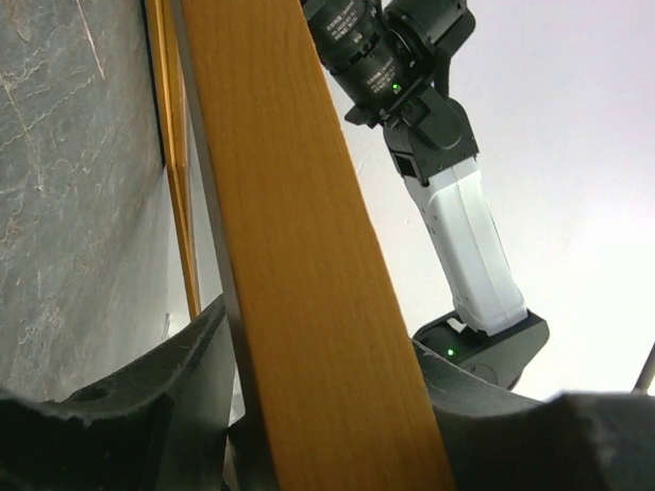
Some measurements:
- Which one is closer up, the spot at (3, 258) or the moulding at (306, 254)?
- the moulding at (306, 254)
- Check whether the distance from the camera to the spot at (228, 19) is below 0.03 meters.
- no
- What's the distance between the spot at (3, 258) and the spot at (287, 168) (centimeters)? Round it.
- 13 centimeters
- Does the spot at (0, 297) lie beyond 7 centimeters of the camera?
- yes
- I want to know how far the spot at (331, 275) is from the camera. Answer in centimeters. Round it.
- 7 centimeters
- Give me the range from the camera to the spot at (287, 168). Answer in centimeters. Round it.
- 7 centimeters
